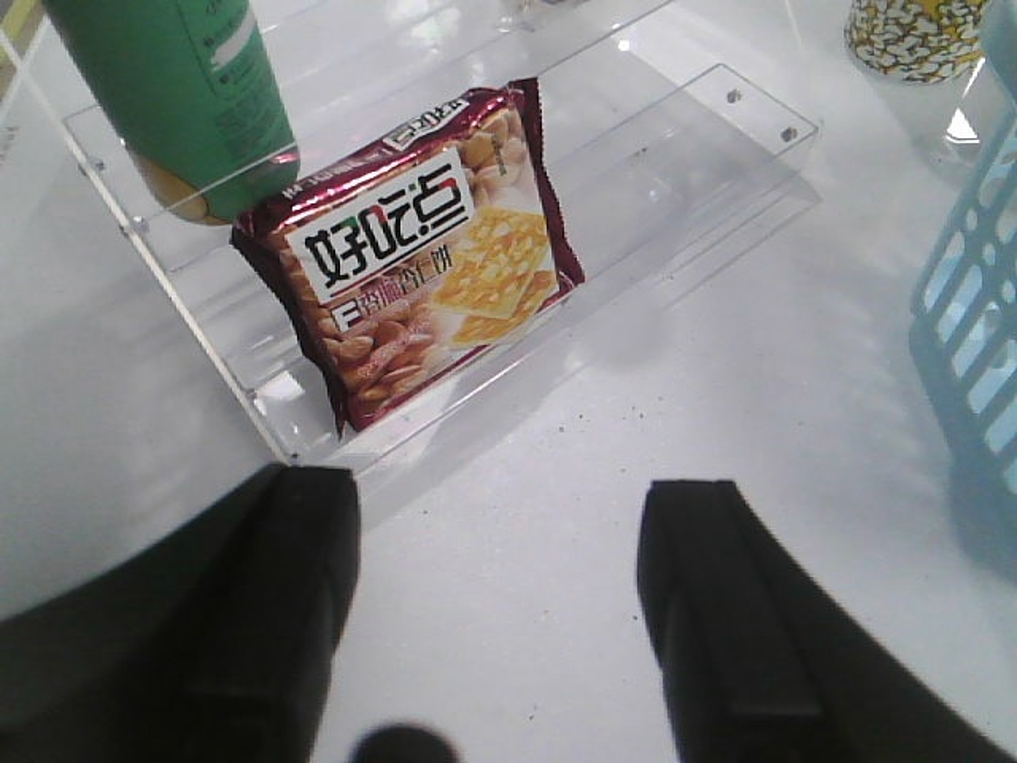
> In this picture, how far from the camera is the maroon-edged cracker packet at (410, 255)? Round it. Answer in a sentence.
The distance from the camera to the maroon-edged cracker packet at (410, 255) is 33 cm.
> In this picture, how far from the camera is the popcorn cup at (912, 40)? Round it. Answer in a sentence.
The distance from the camera to the popcorn cup at (912, 40) is 49 cm.
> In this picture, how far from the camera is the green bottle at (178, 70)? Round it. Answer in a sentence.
The distance from the camera to the green bottle at (178, 70) is 27 cm.
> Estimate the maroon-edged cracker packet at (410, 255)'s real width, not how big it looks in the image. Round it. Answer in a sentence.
The breadth of the maroon-edged cracker packet at (410, 255) is about 13 cm.
